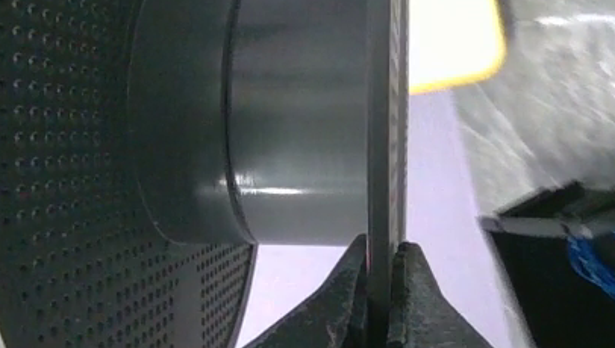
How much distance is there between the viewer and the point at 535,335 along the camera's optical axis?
1.606ft

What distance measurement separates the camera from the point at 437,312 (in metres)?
0.096

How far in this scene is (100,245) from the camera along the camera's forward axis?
0.511ft

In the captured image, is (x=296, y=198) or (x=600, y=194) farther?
(x=600, y=194)

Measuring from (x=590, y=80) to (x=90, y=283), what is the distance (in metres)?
0.368

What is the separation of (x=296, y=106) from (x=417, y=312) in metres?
0.076

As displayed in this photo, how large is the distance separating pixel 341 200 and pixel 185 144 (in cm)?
4.0

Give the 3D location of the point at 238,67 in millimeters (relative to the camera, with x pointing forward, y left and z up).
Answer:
(163, 16, 26)

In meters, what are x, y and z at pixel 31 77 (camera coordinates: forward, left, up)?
(0.133, 0.051, 0.018)

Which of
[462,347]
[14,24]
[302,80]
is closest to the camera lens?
[462,347]

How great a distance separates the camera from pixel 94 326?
15.2 cm

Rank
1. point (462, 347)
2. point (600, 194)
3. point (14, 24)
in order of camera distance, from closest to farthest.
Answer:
1. point (462, 347)
2. point (14, 24)
3. point (600, 194)

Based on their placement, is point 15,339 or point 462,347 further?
point 15,339

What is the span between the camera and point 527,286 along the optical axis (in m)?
0.490

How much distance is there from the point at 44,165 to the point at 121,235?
3.1 centimetres

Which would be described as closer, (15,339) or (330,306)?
(330,306)

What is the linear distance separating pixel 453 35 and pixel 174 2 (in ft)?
1.122

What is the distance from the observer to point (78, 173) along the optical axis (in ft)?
0.488

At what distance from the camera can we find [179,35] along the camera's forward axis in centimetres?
16.4

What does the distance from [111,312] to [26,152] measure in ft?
0.144

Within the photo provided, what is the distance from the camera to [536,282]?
0.491 m

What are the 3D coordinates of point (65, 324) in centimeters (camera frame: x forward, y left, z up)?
(14.4, 4.9, -3.1)

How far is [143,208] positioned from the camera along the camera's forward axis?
0.172 m
